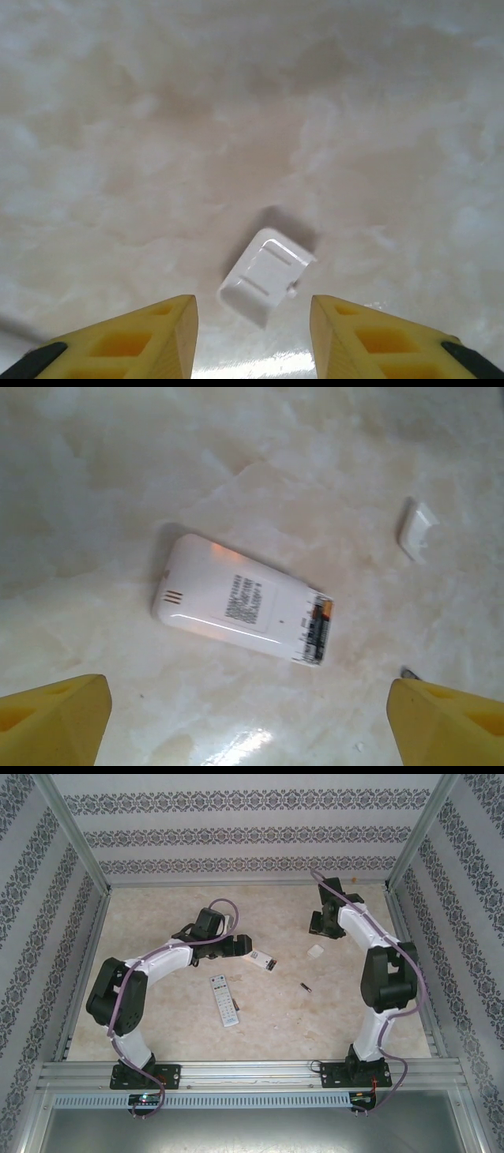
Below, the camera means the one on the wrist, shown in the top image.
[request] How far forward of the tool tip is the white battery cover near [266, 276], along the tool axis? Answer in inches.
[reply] 3.1
